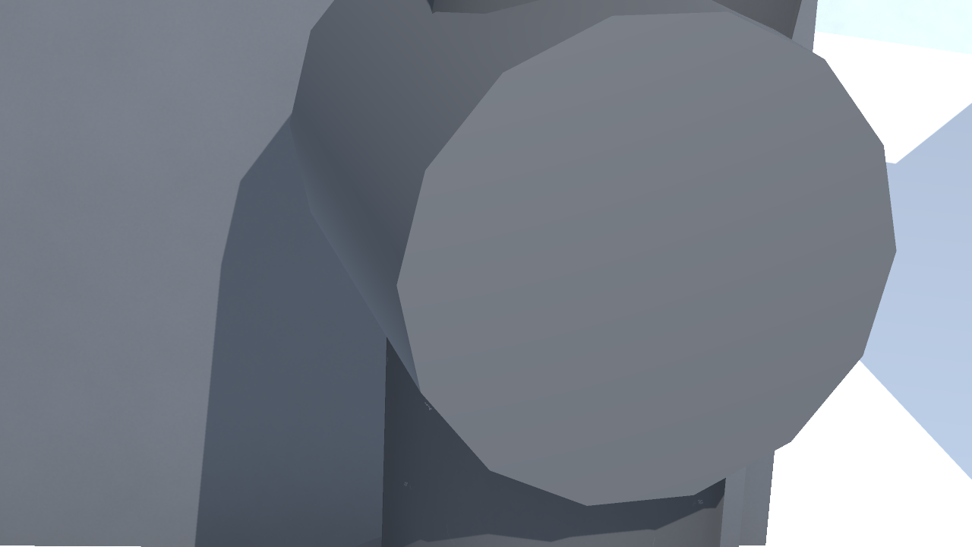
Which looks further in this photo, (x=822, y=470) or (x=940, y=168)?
(x=940, y=168)

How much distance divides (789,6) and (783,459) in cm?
27.3

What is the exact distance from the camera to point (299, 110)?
1.518ft

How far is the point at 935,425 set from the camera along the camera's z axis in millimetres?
681

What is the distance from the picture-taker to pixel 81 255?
1.799 ft

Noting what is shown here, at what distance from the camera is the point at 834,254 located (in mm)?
396

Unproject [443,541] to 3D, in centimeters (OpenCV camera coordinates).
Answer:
(-0.9, 5.6, 43.1)

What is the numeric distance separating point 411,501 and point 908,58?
78.7 cm

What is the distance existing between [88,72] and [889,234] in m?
0.229

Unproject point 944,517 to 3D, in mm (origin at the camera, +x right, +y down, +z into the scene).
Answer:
(137, 73, 616)

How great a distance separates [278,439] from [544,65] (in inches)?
9.07

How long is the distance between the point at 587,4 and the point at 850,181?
0.203ft

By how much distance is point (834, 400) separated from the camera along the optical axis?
2.285ft

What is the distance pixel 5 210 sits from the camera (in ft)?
1.781

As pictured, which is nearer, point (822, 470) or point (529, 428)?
point (529, 428)

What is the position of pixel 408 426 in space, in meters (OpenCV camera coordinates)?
(-0.016, 0.032, 0.432)

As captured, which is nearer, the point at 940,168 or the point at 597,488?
the point at 597,488

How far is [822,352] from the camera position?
0.403 m

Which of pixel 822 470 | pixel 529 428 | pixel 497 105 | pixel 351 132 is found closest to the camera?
pixel 497 105

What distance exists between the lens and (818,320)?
40.0cm

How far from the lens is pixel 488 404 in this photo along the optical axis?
387 millimetres

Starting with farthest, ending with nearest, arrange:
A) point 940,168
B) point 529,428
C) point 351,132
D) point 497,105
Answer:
point 940,168 > point 351,132 > point 529,428 > point 497,105

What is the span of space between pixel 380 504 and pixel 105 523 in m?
0.077
